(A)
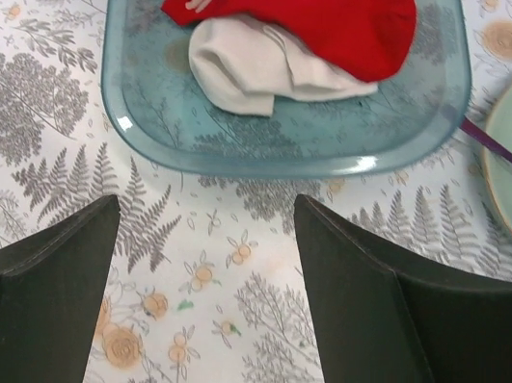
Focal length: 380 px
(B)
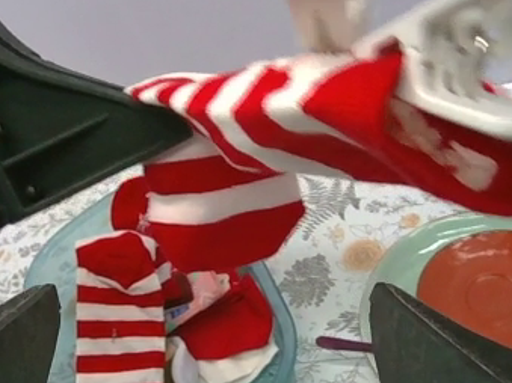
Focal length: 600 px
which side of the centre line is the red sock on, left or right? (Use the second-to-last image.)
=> Right
